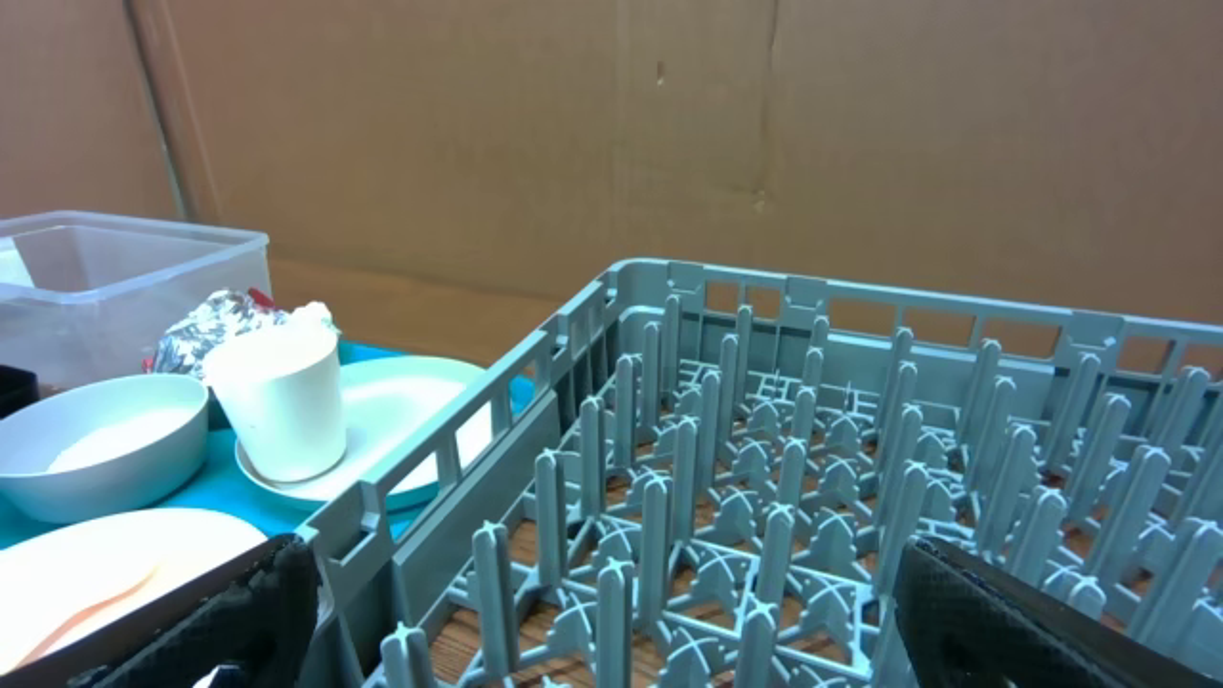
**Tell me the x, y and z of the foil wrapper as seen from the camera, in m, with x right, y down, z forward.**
[-0.284, -0.020, 0.468]

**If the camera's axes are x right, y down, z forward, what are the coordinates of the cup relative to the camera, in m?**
[-0.198, 0.017, 0.363]

